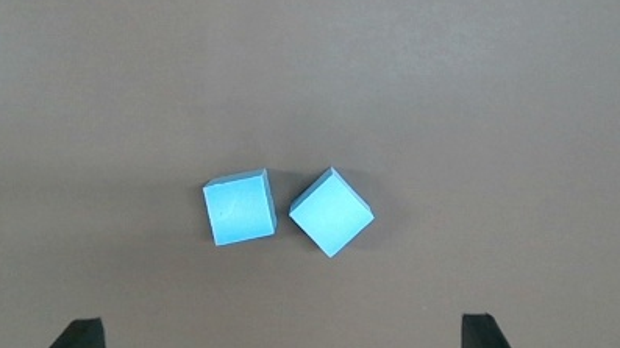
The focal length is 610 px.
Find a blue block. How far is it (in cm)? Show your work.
Location: (331, 213)
Opposite edges: (309, 189), (353, 236)
Size in pixels = √((353 - 309)² + (236 - 189)²) = 64 px
Actual size ≈ 6.4 cm
Depth = focal length × actual size / size in pixels = 610 × 6.4 / 64 = 61.0 cm
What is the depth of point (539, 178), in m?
0.650
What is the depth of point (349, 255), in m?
0.654
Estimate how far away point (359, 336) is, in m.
0.656
